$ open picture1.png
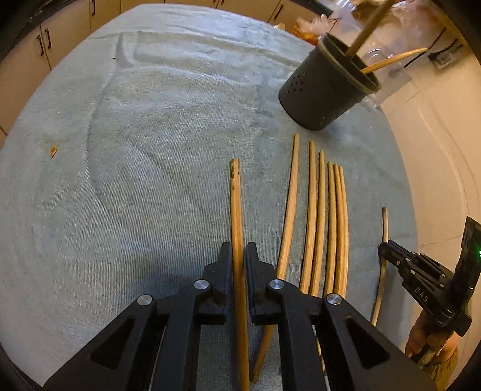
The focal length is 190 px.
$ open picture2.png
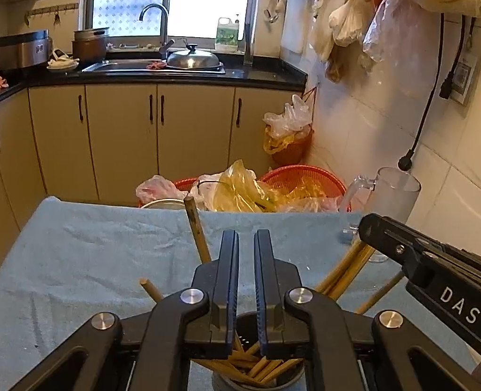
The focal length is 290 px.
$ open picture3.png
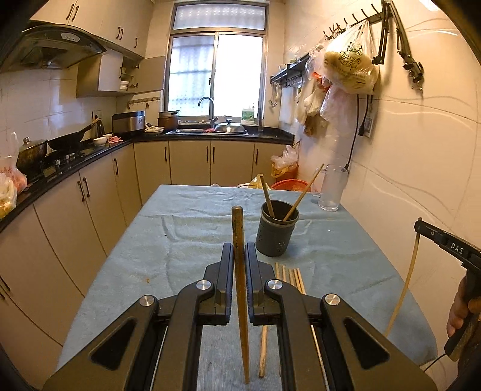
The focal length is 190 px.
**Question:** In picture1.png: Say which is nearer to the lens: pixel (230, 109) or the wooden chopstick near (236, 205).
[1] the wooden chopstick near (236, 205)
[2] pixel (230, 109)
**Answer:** [1] the wooden chopstick near (236, 205)

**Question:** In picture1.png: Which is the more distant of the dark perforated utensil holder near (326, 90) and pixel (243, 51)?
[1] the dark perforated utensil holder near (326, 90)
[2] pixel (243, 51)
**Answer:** [2] pixel (243, 51)

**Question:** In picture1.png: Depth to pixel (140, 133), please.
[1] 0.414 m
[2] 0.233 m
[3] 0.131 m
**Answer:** [3] 0.131 m

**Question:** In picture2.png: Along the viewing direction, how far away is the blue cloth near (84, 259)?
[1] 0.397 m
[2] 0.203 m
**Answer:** [1] 0.397 m

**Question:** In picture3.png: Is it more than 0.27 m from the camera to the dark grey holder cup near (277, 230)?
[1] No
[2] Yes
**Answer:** [2] Yes

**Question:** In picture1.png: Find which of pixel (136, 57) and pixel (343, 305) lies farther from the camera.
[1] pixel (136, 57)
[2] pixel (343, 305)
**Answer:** [1] pixel (136, 57)

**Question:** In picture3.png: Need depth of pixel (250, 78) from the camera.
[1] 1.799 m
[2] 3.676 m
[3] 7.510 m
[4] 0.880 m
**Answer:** [1] 1.799 m

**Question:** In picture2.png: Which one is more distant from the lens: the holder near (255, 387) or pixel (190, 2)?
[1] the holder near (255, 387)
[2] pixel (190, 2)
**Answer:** [2] pixel (190, 2)

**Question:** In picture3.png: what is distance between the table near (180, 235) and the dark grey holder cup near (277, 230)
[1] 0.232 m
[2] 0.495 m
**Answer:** [1] 0.232 m

